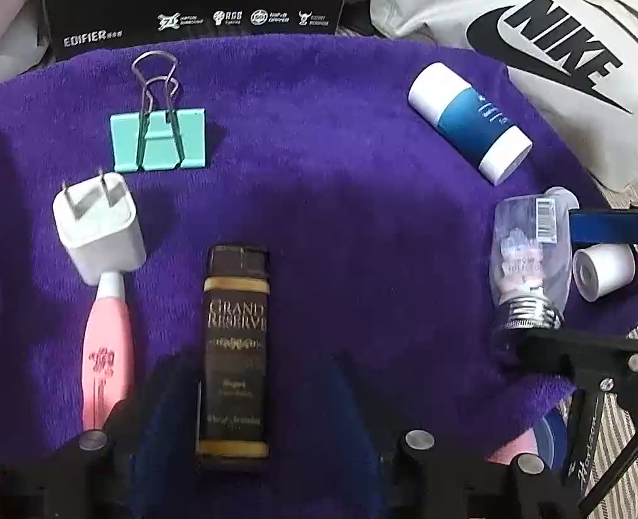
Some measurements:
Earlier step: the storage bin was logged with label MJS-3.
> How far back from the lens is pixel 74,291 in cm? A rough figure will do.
about 12 cm
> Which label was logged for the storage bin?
MJS-3
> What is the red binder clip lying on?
The binder clip is teal, not red, and it lies on the purple towel.
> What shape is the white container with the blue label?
A cylinder
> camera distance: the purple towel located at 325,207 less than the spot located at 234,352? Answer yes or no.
no
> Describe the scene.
A purple towel holds a teal binder clip, a white plug adapter, a pink-handled item, a dark Grand Reserve box and a white tube with a blue label. On the right, a clear bulb-shaped container lies near another white cylindrical item. Black gripper parts show along the bottom and right, and a white bag with a Nike logo sits at the top right.
